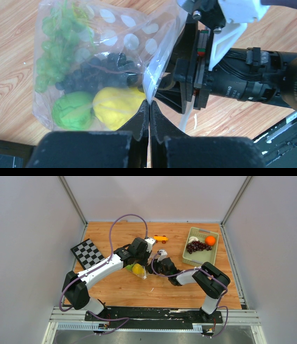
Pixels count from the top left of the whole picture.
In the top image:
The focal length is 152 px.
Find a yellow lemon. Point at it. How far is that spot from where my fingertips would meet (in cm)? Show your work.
Where the fingertips would meet: pixel (149, 103), depth ≈ 14.9 cm
Yellow lemon: pixel (112, 106), depth ≈ 22.2 cm
Ahead = object depth - fingertip depth = 22.2 - 14.9 = 7.3 cm
Right of the fingertips ≈ -5.5 cm
Down from the fingertips ≈ 1.4 cm
Straight-line distance = sqrt(ahead^2 + right^2 + down^2) = sqrt(7.3^2 + (-5.5)^2 + 1.4^2) = 9.2 cm
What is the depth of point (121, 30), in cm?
26.9
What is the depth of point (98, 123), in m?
0.247
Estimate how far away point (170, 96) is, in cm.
20.7
